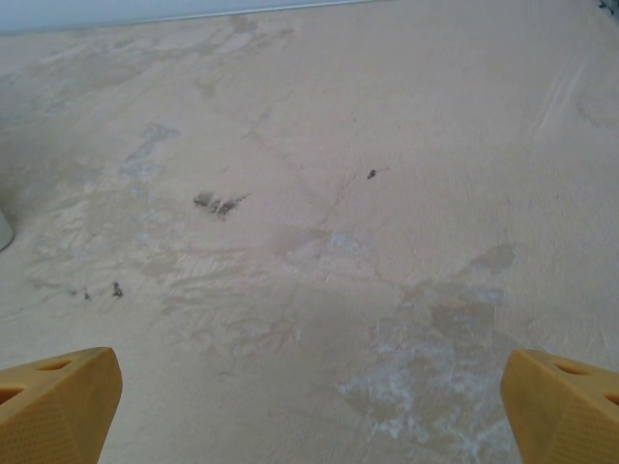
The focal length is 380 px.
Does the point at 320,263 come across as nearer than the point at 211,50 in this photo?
Yes

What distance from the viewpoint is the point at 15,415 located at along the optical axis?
0.06 metres

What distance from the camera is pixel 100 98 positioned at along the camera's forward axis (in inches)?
12.86

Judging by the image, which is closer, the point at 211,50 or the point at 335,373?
the point at 335,373

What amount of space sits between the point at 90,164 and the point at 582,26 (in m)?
0.42

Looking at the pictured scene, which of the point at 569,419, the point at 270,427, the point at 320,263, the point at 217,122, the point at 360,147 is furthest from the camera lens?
the point at 217,122

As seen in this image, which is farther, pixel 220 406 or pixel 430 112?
pixel 430 112

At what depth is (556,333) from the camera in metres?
0.17

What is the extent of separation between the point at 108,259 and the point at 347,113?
0.19 m

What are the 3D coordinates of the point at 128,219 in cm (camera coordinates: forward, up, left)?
(23.6, 0.6, 11.2)

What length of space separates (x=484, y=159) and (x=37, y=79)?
1.300 feet

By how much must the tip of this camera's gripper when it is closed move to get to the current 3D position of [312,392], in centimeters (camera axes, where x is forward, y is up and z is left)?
(7.1, -3.7, -0.2)

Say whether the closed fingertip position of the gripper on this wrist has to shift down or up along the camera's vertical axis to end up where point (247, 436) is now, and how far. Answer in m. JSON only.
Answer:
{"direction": "down", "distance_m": 0.052}

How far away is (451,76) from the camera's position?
0.30 m

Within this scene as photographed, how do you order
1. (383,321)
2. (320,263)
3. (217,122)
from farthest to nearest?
(217,122) > (320,263) > (383,321)

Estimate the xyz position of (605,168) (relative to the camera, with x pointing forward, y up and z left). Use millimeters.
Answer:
(226, 37, -179)

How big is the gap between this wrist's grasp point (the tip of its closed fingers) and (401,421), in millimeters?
84

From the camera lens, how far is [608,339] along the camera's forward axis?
0.17 m

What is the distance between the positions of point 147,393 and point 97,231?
11.2cm

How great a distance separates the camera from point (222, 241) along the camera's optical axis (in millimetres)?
219

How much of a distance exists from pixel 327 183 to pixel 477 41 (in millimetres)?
209

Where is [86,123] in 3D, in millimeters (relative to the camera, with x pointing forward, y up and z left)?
(305, 86, 178)

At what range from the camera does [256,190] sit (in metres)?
0.24

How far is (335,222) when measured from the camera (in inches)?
8.68

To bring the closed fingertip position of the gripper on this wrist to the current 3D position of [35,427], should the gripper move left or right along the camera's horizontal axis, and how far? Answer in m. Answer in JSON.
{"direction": "left", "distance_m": 0.050}

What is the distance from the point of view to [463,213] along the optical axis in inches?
8.50

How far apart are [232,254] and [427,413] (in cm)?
12.4
